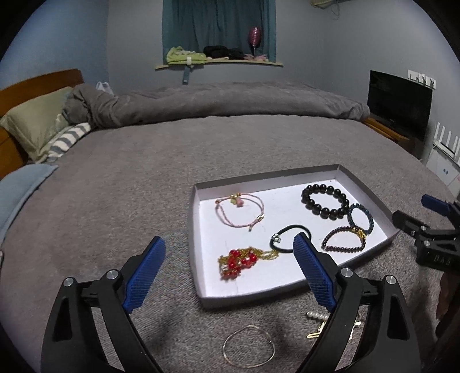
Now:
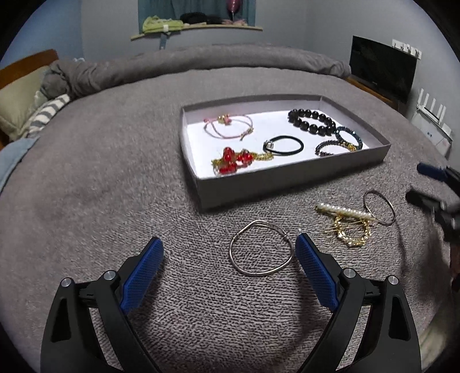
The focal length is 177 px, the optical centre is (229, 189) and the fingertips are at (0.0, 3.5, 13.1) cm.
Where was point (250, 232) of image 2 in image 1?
[243, 333]
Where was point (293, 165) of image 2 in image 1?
[289, 285]
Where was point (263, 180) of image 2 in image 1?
[261, 295]
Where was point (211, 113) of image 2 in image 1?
[224, 190]
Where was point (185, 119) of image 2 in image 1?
[197, 199]
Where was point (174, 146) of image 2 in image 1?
[184, 228]
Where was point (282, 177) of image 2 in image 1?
[278, 292]
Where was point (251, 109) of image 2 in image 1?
[265, 185]
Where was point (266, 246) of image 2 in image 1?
[253, 347]
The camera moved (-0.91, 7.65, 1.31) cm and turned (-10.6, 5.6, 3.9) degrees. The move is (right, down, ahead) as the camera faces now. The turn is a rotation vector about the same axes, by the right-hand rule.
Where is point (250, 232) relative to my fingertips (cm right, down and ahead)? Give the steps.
In image 1: (243, 333)
Lens distortion: too large to triangulate
Depth by eye ≈ 13.6 cm
Right of the camera = (x − centre x) × depth / focal length = (250 − 229) × 13.6 / 177 = 1.6 cm
Down from the camera = (y − centre y) × depth / focal length = (232 − 189) × 13.6 / 177 = 3.3 cm
Offset = (right, down, depth) − fingertips = (1.6, 3.3, 13.6) − (0.0, 3.5, 13.1) = (1.6, -0.2, 0.5) cm
Between the fingers? maybe
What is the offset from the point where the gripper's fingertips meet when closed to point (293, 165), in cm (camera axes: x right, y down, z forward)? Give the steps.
In image 1: (289, 285)
Lens distortion: too large to triangulate
Depth by eye ≈ 14.4 cm
Right of the camera ≈ 5.4 cm
Down from the camera ≈ -2.0 cm
Offset = (right, down, depth) − fingertips = (5.4, -2.0, 14.4) − (0.0, 3.5, 13.1) = (5.4, -5.5, 1.3) cm
Between the fingers? no
